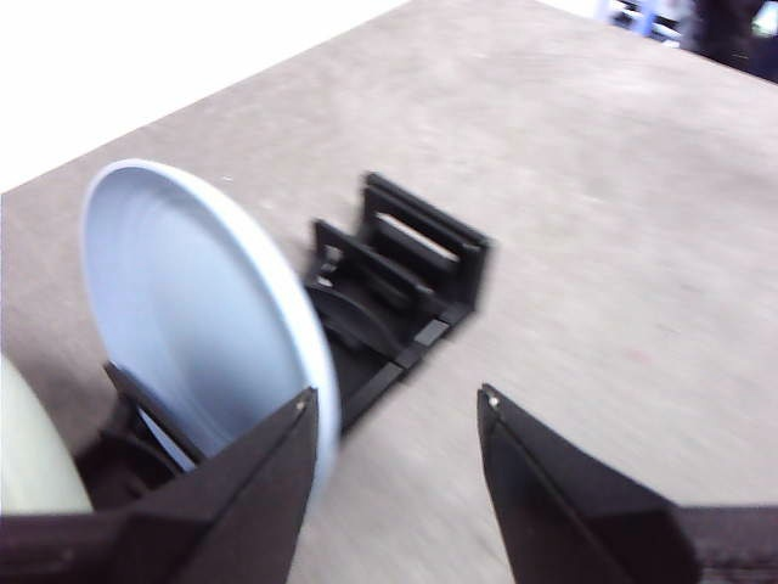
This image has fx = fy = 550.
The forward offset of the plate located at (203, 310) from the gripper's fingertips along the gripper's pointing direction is 17 cm.
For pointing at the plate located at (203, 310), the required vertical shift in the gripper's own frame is down.
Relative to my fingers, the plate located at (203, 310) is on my left.
